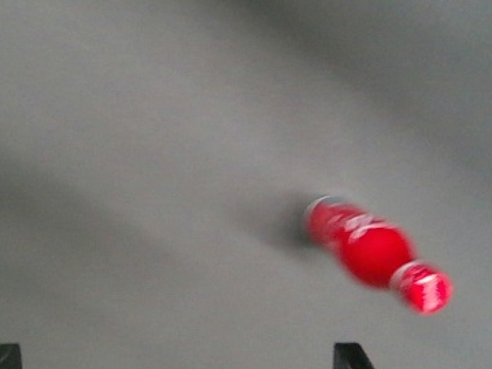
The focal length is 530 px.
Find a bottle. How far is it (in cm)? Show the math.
Location: (367, 244)
Endpoints: (356, 278), (400, 229)
Apparent size = √((400 - 356)² + (278 - 229)²) = 66 px
True size ≈ 4.8 cm
Distance from the camera = focal length · true size / apparent size = 530 · 4.8 / 66 = 38.5 cm
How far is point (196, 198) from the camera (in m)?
0.492
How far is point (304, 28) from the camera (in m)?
0.484
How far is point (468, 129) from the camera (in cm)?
52.2
